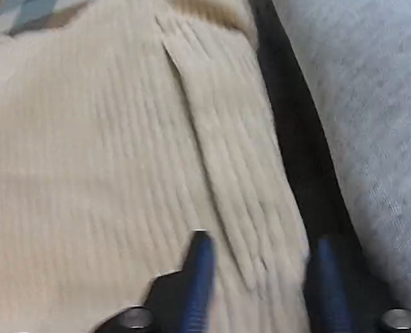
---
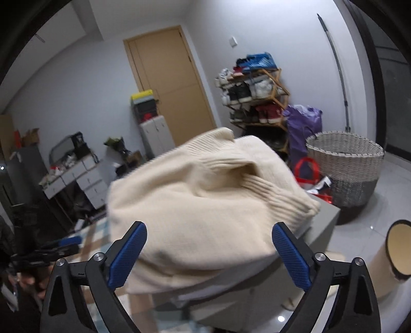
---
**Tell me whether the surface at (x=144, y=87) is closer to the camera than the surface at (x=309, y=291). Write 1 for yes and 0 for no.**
0

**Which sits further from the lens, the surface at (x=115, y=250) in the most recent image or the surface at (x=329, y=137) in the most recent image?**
The surface at (x=329, y=137) in the most recent image.

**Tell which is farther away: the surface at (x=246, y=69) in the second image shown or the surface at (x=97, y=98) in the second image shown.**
The surface at (x=97, y=98) in the second image shown.

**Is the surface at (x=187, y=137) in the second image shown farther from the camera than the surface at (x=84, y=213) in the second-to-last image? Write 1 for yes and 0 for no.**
1

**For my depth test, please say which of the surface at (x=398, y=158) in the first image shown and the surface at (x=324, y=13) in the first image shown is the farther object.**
The surface at (x=324, y=13) in the first image shown.

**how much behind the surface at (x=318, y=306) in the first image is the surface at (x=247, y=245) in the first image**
23mm.

